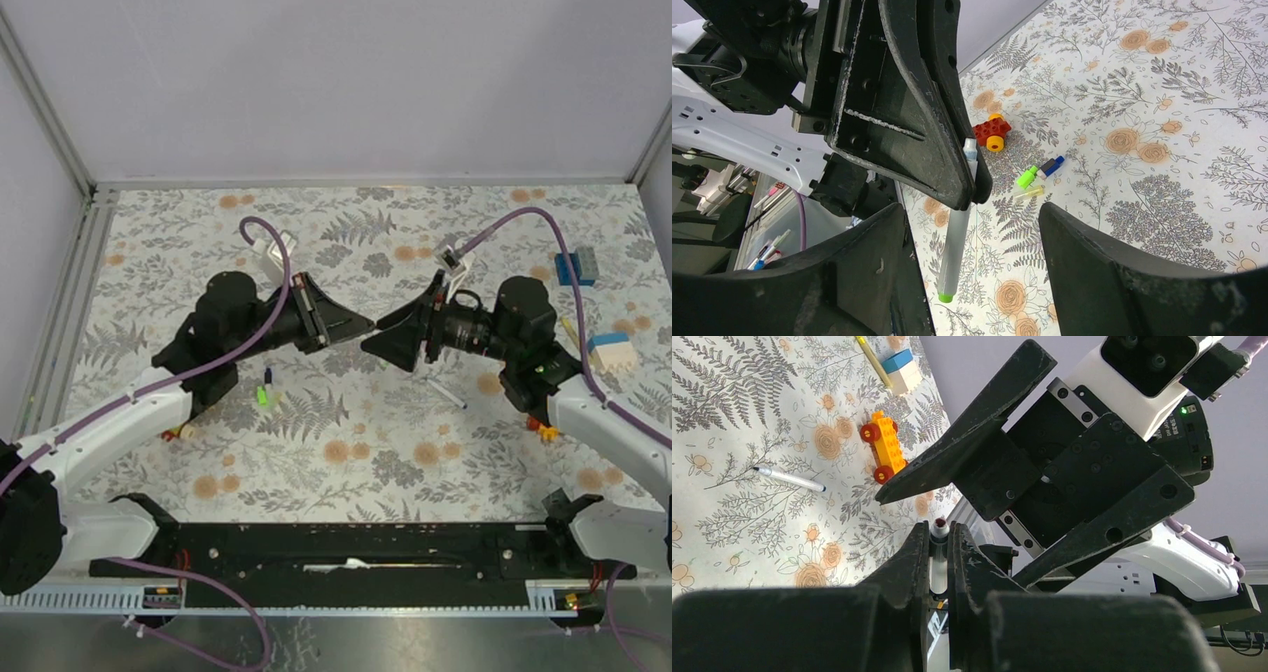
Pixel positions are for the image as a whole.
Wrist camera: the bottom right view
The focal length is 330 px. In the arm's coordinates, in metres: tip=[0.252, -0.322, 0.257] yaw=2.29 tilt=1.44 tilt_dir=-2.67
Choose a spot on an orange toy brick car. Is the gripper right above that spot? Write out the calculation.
Orange toy brick car: at (883, 445)
Going straight down, the gripper lands at: (673, 574)
Gap right in the image ≈ 0.196 m
Gap up in the image ≈ 0.212 m
Image right, in the arm's axes = (cos(yaw), sin(yaw)) = (cos(2.29), sin(2.29)) = (-0.659, 0.752)
Image up, in the arm's axes = (-sin(yaw), cos(yaw)) = (-0.752, -0.659)
Move = gap right × image right + gap up × image up = 0.196 × (-0.659, 0.752) + 0.212 × (-0.752, -0.659) = (-0.289, 0.008) m
Target = tip + move = (0.252, -0.322) + (-0.289, 0.008) = (-0.037, -0.314) m
Length of the move = √((-0.289)² + 0.008²) = 0.289 m
Lined up (within 0.02 m)? 0.289 ≥ 0.02, so no
